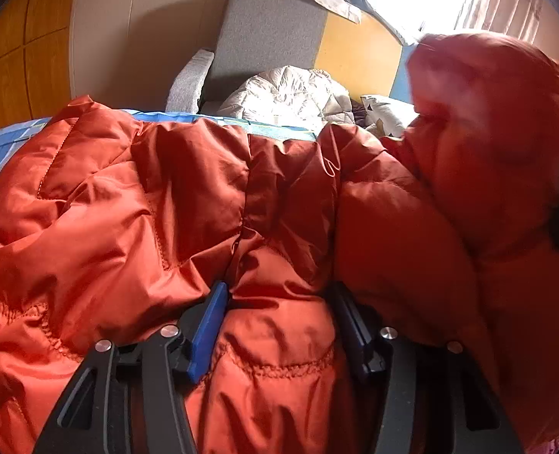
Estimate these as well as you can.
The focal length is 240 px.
Of the two, point <290, 362> and point <328, 94>, the farther is point <328, 94>.
Of the two, point <146, 193> and point <146, 388>, the farther is point <146, 193>.
Straight-line distance, point <337, 252> to point <146, 388>: ten centimetres.
The estimated depth of point <316, 193> from the camera is twelve centimetres.
